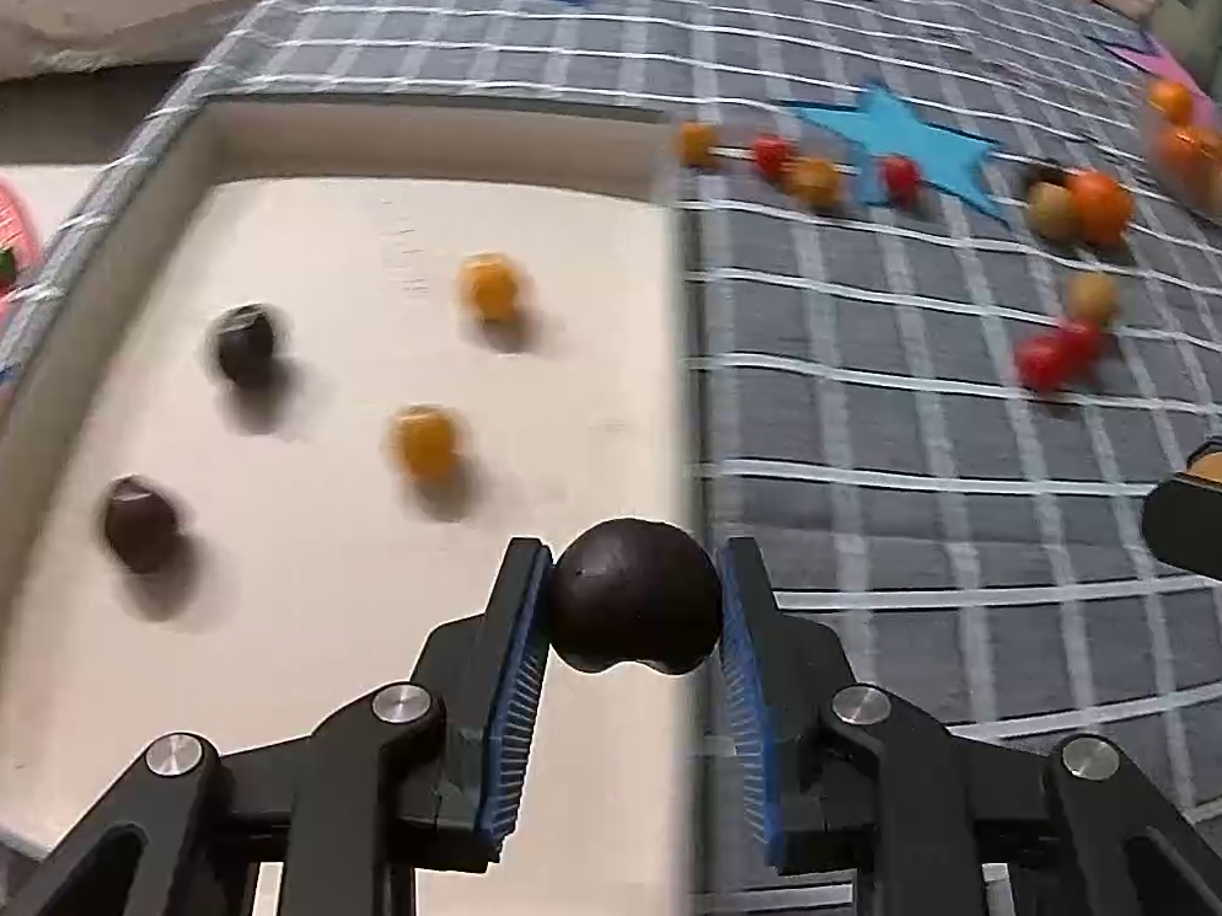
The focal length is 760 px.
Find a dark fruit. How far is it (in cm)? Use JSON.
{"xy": [632, 614], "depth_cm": 10.6}
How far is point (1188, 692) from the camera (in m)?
0.191
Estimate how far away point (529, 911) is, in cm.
14.5
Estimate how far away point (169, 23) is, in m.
0.984
